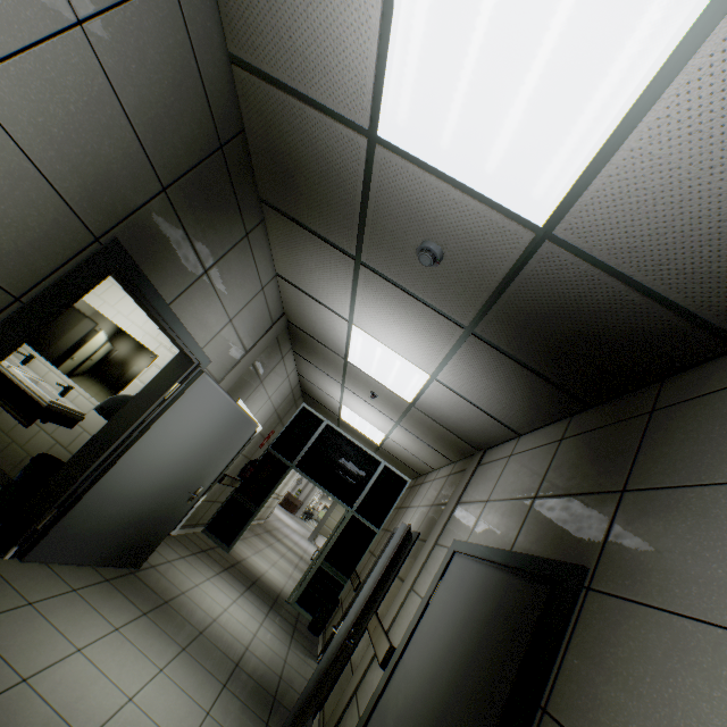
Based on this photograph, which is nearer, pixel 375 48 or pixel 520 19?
pixel 520 19

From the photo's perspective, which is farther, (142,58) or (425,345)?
(425,345)

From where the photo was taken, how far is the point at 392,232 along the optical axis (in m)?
2.35

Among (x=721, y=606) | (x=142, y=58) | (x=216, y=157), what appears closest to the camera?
(x=721, y=606)

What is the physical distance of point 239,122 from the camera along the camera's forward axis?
2.38 metres

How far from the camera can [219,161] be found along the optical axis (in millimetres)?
2432

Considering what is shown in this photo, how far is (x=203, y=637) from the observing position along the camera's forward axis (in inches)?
150

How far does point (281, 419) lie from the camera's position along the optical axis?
765 centimetres

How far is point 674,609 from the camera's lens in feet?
3.92

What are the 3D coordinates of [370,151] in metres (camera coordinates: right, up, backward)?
(0.04, 1.16, -1.99)

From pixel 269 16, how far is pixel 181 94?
24.4 inches

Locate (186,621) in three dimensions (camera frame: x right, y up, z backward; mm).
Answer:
(-1877, -2747, -3863)

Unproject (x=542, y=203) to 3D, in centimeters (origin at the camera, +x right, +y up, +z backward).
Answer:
(81, 72, -164)

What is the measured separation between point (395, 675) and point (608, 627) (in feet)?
6.66

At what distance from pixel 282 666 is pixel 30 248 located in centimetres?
509

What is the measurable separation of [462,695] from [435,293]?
2.32 metres

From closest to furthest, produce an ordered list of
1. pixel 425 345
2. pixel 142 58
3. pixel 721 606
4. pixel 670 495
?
pixel 721 606
pixel 670 495
pixel 142 58
pixel 425 345

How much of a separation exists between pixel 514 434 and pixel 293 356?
3680mm

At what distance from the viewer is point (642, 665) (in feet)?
3.86

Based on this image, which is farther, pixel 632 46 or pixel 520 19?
pixel 520 19

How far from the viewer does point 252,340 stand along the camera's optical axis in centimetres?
438

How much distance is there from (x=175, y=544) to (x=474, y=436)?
4870 millimetres

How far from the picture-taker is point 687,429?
1621 mm
